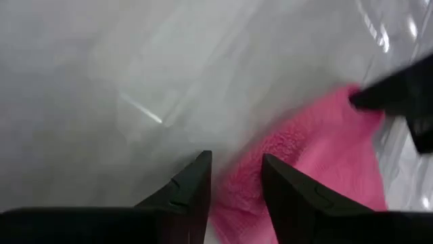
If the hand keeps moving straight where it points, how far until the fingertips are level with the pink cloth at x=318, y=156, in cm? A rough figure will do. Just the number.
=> 3
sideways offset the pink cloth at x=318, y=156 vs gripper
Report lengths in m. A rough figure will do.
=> right by 0.05
